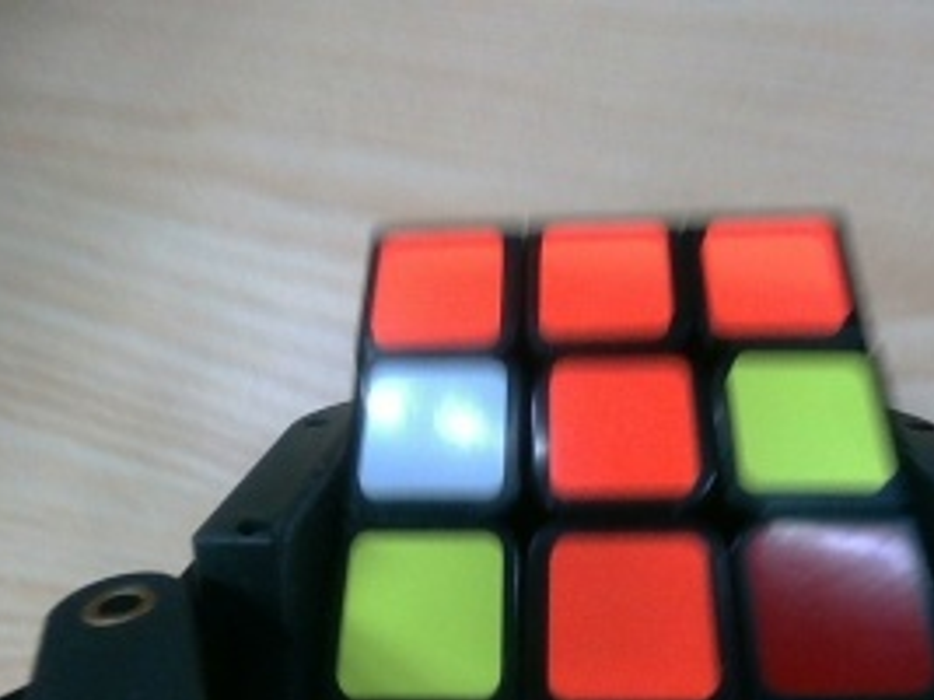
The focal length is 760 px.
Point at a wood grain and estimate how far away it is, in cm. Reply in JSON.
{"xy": [82, 243], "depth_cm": 16.9}
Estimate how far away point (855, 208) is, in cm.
16.2
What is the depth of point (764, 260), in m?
0.08
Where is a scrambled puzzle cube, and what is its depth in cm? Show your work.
Pixel: (638, 582)
Edges: (351, 504), (904, 486)
Apparent span = √((904 - 351)² + (504 - 486)²) = 553 px
Real span ≈ 4.9 cm
Depth = focal length × real span / apparent span = 760 × 4.9 / 553 = 6.7 cm
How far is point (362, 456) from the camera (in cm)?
6.9
